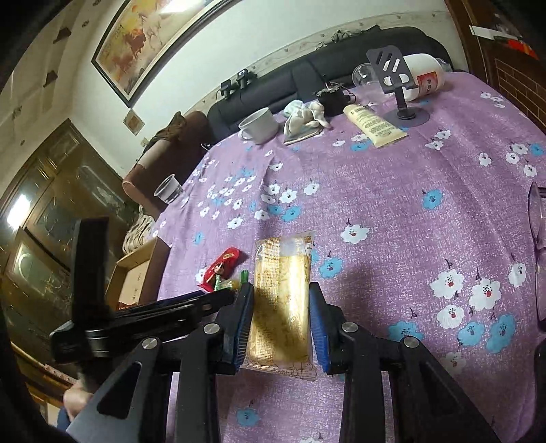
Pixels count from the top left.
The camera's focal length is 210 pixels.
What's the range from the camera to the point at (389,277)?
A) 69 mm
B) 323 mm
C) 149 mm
C) 149 mm
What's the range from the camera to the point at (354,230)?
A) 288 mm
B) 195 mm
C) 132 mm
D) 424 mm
B) 195 mm
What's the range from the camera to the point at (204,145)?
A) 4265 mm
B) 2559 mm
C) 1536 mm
C) 1536 mm
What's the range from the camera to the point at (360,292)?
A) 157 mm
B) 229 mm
A) 157 mm
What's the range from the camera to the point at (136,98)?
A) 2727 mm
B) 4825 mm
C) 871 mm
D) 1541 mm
D) 1541 mm
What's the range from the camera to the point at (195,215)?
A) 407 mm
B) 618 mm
A) 407 mm
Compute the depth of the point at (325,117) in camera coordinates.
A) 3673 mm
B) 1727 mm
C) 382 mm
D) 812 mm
C) 382 mm
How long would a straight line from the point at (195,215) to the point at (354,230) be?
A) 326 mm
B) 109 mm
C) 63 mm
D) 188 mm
A) 326 mm
